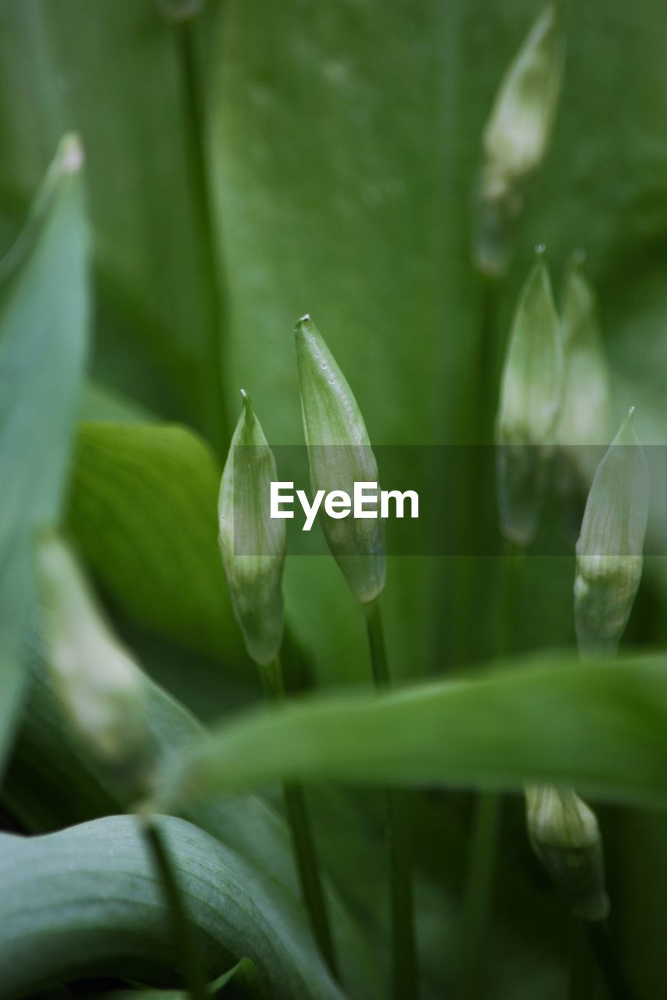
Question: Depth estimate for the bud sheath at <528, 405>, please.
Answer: 0.16 meters

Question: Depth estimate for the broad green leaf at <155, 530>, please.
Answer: 0.19 meters

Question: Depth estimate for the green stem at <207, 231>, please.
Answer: 0.22 meters

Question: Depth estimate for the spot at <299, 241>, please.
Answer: 0.22 meters

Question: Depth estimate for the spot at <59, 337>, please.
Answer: 0.12 meters

